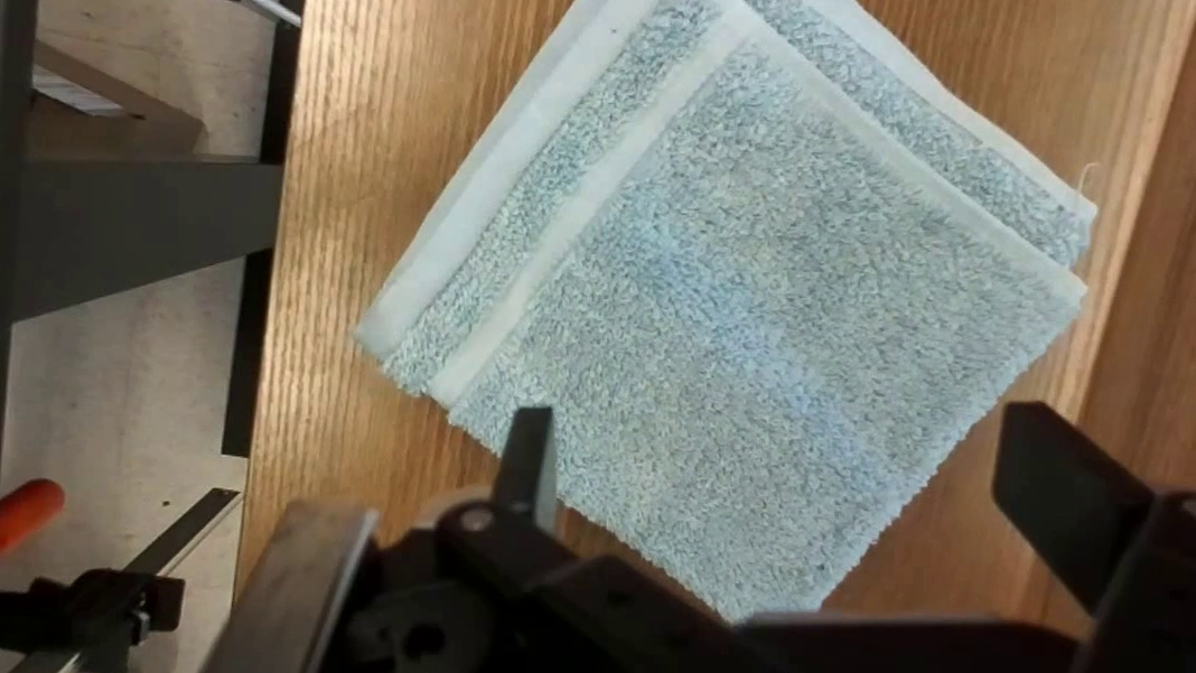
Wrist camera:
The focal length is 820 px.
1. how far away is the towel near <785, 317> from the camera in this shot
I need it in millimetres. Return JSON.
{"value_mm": 276}
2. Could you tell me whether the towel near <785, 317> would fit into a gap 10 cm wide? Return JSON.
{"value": false}
